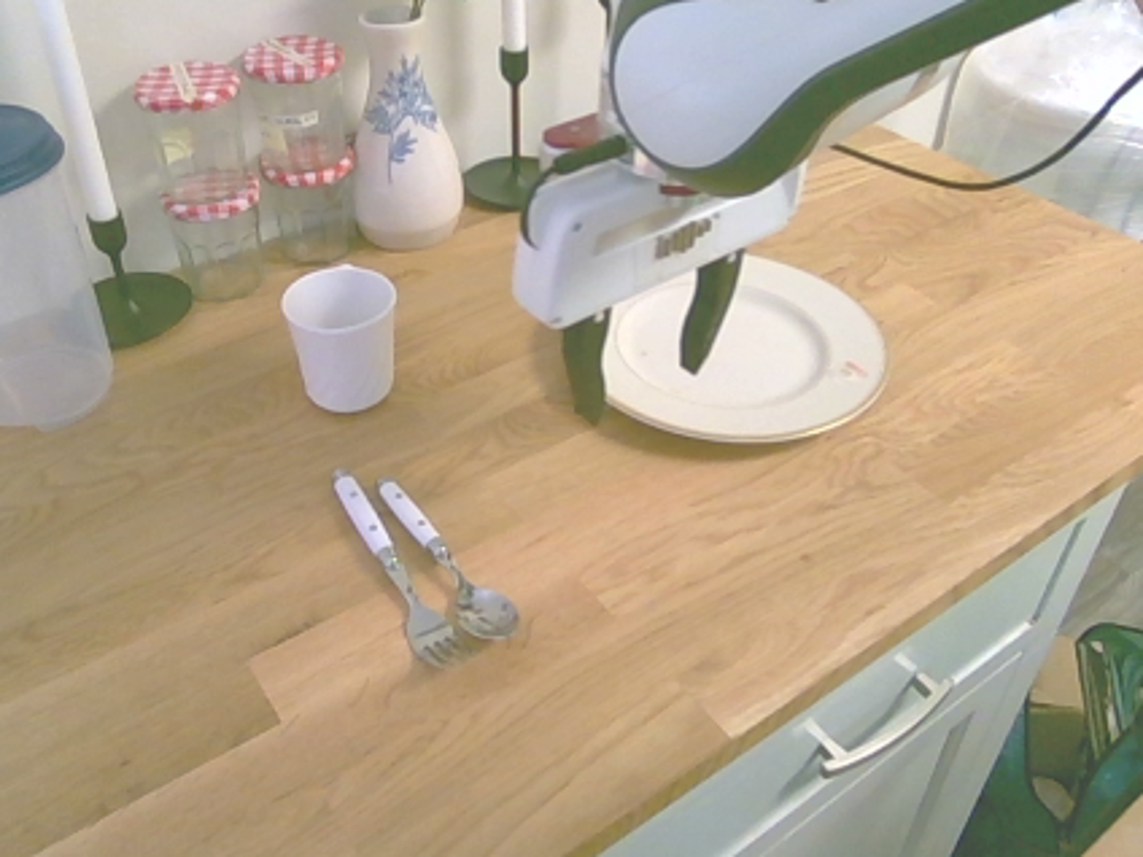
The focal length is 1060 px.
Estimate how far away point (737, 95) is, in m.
0.387
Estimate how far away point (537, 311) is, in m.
0.566
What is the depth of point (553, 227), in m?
0.538
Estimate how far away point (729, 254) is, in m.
0.646
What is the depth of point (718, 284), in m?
0.656
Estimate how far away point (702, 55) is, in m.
0.388
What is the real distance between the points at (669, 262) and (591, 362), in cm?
7.4
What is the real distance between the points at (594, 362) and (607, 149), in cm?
13.4
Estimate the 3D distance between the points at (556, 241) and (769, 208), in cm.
16.6
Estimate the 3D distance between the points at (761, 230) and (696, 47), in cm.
26.9
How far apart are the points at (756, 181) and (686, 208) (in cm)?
17.9
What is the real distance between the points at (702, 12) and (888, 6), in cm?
6.7
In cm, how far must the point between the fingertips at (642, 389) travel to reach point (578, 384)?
5.8
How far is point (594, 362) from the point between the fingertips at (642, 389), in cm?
7.7
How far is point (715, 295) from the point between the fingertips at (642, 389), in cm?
7.8
